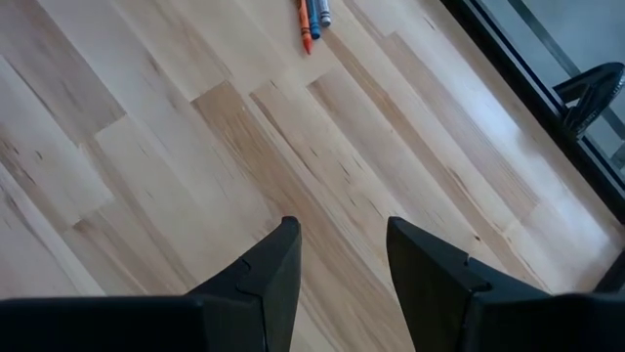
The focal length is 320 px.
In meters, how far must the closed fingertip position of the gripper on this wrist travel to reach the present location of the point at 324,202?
0.162

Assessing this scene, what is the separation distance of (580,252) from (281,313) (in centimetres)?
37.2

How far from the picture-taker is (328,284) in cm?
26.0

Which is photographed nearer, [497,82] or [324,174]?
[324,174]

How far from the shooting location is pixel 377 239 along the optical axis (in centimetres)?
27.5

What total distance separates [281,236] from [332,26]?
0.270m

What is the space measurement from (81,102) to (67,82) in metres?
0.019

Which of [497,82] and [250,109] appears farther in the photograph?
[497,82]

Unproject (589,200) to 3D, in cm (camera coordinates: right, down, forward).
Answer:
(28.7, 2.7, 33.1)

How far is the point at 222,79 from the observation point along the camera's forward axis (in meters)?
0.270

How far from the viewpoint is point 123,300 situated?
34 mm

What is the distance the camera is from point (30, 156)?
0.753 ft

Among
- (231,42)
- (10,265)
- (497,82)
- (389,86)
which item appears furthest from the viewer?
(497,82)

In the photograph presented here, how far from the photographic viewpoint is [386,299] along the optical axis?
0.878ft

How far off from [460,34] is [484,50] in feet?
0.101

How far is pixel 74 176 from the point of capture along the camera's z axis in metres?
0.233

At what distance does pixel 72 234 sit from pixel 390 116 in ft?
0.901

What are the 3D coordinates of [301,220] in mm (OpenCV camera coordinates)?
(-15, 37, 264)

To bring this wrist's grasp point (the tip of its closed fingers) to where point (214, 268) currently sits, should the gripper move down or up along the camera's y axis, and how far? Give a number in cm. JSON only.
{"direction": "down", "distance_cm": 5.3}

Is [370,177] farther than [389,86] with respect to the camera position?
No

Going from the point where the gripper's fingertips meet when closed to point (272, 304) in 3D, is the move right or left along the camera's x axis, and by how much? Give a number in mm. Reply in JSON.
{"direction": "left", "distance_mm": 20}

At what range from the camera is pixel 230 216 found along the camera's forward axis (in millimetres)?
252

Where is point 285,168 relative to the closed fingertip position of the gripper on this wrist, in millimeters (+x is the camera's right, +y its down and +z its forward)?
(-39, -25, 160)

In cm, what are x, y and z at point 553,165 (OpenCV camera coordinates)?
(24.7, -1.1, 33.0)

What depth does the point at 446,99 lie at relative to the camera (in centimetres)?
31.6

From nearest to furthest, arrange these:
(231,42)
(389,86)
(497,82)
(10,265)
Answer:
(10,265) < (231,42) < (389,86) < (497,82)

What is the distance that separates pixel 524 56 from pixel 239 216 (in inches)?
12.82
